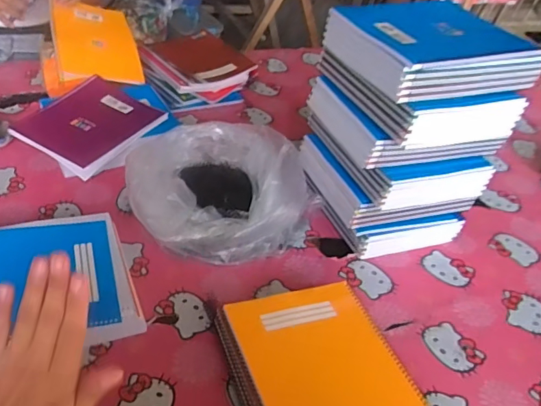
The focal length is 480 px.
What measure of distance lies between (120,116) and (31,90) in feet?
1.015

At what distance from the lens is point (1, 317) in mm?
343

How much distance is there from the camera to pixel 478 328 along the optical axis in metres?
0.823

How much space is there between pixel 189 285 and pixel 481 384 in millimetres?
449

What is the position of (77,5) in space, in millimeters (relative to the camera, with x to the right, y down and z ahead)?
(-476, -489, 1135)

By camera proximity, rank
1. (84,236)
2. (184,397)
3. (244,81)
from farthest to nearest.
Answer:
1. (244,81)
2. (84,236)
3. (184,397)

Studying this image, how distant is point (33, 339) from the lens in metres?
0.344

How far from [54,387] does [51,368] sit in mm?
14

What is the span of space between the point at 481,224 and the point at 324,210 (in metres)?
0.333

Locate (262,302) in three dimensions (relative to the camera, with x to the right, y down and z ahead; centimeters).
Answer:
(-1.4, 14.4, 70.1)

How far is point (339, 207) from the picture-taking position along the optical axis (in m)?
0.882

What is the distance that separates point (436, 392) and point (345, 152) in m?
0.387

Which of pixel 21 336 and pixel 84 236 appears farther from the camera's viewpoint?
pixel 84 236

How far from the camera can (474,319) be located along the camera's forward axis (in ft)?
2.744

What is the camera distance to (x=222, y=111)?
1189 millimetres

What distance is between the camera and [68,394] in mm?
346

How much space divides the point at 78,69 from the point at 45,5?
0.224 metres

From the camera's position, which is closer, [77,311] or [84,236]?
[77,311]

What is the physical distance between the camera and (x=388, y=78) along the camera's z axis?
28.54 inches

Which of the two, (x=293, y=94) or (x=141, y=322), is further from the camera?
(x=293, y=94)

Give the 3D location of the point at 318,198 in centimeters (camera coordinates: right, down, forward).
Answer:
(8.7, -0.8, 95.6)

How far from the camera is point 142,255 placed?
2.610 feet

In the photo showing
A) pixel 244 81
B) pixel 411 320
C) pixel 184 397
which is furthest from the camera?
pixel 244 81
